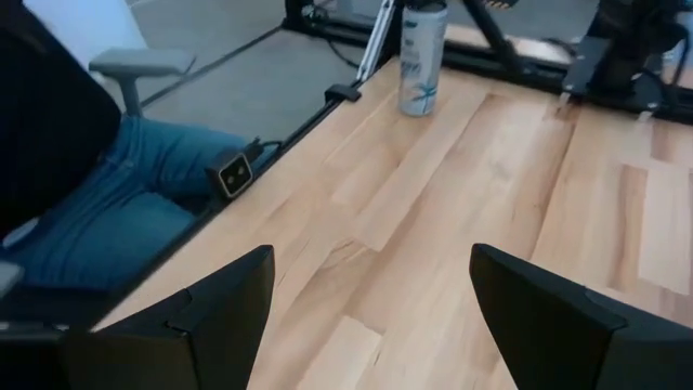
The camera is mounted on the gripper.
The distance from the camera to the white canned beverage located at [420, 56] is 47.3 centimetres.
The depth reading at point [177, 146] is 69.3 centimetres.
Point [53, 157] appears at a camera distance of 55.3 centimetres.
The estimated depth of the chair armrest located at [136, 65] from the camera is 73.5 centimetres.
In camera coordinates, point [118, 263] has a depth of 55.1 centimetres.
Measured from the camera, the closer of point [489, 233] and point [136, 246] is point [489, 233].
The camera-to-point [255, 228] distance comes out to 41.0 centimetres.
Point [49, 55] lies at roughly 52.1 centimetres from the camera.
